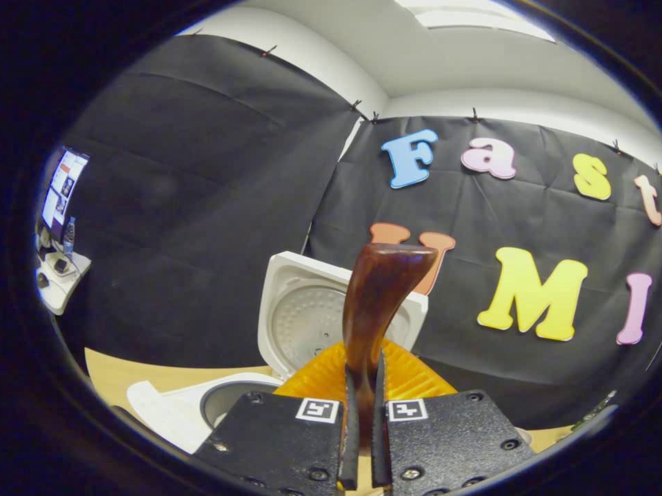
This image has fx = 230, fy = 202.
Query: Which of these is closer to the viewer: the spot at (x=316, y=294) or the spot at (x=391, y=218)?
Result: the spot at (x=316, y=294)
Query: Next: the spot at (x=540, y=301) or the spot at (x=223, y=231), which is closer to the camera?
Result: the spot at (x=540, y=301)
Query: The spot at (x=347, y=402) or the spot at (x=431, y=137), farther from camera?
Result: the spot at (x=431, y=137)
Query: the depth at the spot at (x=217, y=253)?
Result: around 74.4 centimeters
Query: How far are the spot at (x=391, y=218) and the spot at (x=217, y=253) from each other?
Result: around 67.8 centimeters
